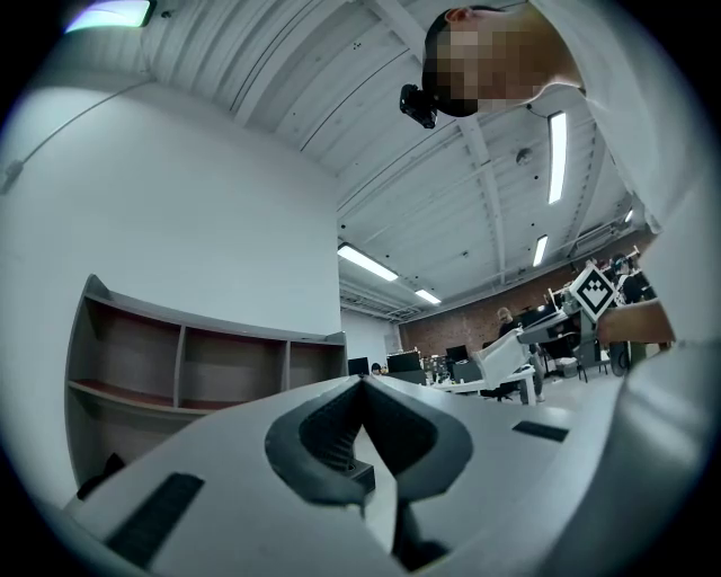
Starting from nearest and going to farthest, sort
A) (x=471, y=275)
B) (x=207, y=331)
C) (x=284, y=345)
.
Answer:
1. (x=207, y=331)
2. (x=284, y=345)
3. (x=471, y=275)

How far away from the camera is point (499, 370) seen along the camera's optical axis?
0.818 feet

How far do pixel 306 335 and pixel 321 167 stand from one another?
1544 millimetres

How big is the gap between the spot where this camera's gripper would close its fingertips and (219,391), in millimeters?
581

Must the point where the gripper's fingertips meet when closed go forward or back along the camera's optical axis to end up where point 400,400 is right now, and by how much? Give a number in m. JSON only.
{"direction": "back", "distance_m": 0.035}

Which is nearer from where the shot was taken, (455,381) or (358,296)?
(455,381)

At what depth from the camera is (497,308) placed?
3.838 meters

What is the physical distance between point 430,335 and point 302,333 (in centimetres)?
487.9

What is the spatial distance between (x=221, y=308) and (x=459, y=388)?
8.505 ft

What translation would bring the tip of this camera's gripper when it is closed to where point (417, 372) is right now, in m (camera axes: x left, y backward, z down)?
(-0.889, -2.256, 1.214)

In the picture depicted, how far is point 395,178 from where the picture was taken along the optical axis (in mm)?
1624

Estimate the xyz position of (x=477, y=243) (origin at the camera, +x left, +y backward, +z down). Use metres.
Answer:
(-2.172, -2.693, -0.838)

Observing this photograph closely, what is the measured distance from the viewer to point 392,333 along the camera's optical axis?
514.3 cm

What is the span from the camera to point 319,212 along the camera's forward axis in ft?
3.642

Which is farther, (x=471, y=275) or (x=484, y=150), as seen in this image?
(x=471, y=275)

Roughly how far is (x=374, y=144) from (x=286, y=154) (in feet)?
2.650

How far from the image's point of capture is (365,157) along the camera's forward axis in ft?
4.630

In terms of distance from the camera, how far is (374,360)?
4.635m

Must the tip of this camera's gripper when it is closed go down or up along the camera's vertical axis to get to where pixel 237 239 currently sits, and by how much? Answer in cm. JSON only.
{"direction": "up", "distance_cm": 26.5}

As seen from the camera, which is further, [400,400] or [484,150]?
[484,150]

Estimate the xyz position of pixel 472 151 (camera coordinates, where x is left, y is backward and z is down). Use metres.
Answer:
(-1.127, -1.212, -1.368)

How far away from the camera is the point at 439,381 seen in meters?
2.186

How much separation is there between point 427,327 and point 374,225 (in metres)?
3.825

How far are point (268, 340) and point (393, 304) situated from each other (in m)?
4.278

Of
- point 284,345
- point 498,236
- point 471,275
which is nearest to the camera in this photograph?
point 284,345

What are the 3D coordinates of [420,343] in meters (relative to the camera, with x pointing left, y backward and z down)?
(-1.895, -4.880, 1.638)

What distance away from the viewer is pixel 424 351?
4.774m
